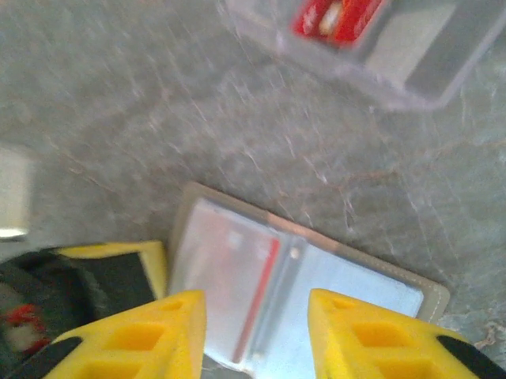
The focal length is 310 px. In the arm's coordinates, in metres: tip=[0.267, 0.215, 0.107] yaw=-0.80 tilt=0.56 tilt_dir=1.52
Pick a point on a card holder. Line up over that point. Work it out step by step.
Card holder: at (348, 272)
Spot straight below the gripper: (319, 239)
Offset right in the picture: about 0.017 m
Offset up in the picture: about -0.015 m
Picture right, in the arm's axes = (cos(yaw), sin(yaw)) = (cos(-0.80), sin(-0.80)) = (0.697, -0.717)
Picture up, in the arm's axes = (-sin(yaw), cos(yaw)) = (0.717, 0.697)
Move = offset right * picture right + offset up * picture up = 0.017 * (0.697, -0.717) + (-0.015) * (0.717, 0.697) = (0.001, -0.023) m
Target = tip + move = (0.267, 0.215) + (0.001, -0.023) = (0.268, 0.192) m
Distance to move = sqrt(0.001^2 + (-0.023)^2) = 0.023 m
Lined up already (within 0.02 m)? 0.023 >= 0.02, so no
